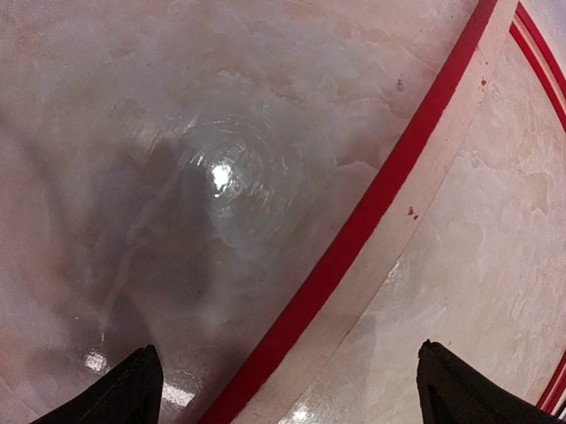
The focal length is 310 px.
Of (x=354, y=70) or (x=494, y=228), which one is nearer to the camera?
(x=354, y=70)

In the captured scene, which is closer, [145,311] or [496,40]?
[145,311]

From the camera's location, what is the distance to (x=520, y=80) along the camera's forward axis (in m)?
0.15

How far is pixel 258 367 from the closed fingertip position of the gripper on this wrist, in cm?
1.5

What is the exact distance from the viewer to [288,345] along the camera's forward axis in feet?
0.33

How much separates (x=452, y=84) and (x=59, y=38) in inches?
6.40

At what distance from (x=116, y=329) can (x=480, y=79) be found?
0.613 ft

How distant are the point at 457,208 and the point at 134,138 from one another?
14.2 centimetres

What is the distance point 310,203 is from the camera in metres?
0.11

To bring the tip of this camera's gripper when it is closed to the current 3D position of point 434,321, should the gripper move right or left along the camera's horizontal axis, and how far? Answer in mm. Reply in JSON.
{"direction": "right", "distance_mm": 73}

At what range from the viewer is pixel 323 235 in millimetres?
116

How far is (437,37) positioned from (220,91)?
114 millimetres

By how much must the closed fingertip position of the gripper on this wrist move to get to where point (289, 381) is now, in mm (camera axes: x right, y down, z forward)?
(1, 8, 3)

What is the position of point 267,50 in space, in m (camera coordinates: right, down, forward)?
(-0.006, -0.060, 0.105)

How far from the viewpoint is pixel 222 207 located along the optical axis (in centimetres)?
10.5

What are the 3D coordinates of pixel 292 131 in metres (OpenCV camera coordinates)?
(0.003, -0.029, 0.110)

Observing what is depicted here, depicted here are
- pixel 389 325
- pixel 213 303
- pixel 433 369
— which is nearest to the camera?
pixel 433 369

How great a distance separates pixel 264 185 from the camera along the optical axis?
10.8 centimetres

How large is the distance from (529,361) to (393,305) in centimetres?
17.9

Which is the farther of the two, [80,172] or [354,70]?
[354,70]

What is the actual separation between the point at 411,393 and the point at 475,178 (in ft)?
0.38

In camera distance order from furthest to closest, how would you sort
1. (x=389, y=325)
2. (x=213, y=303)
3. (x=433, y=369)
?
(x=389, y=325) → (x=213, y=303) → (x=433, y=369)

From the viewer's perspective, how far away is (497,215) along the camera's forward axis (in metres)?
0.15

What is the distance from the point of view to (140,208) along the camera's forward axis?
0.10 metres

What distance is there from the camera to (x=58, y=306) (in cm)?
8.9

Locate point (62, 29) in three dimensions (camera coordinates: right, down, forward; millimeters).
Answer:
(-83, -69, 82)

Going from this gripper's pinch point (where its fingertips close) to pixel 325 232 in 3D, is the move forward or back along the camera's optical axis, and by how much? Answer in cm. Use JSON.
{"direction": "forward", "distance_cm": 2.2}
